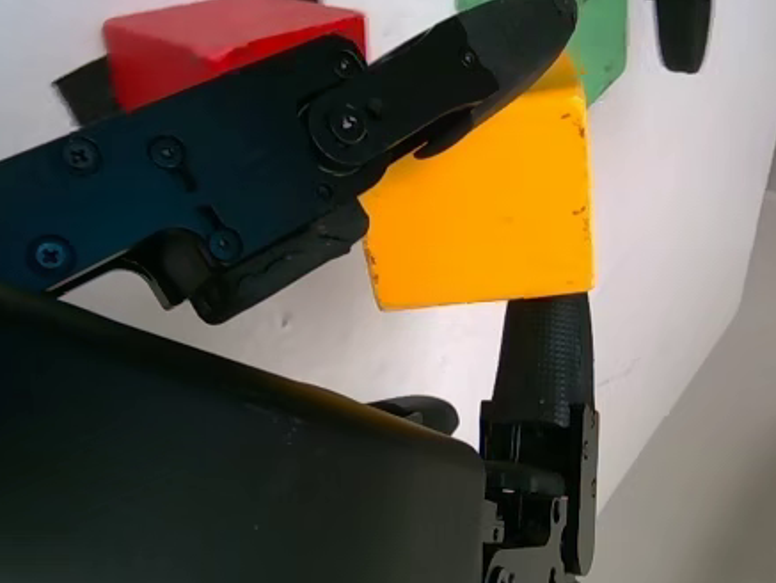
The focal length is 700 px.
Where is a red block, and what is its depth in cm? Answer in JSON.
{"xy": [224, 34], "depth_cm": 14.8}
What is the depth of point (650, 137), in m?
0.492
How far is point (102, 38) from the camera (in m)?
0.167
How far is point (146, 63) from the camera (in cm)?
15.6
